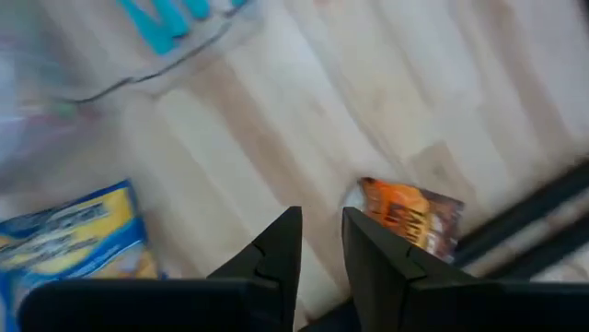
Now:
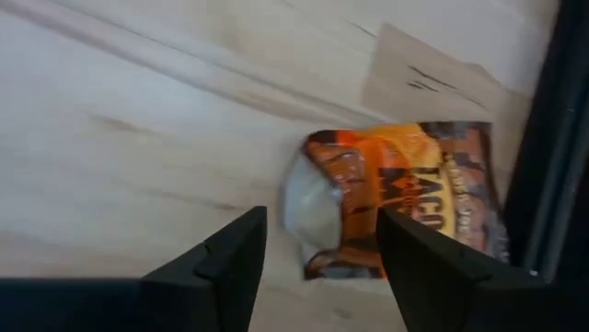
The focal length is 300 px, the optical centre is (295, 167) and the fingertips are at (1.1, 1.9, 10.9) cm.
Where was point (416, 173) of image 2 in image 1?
[410, 211]
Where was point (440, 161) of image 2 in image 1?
[426, 211]
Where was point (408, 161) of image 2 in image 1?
[406, 204]
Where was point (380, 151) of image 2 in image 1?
[392, 194]
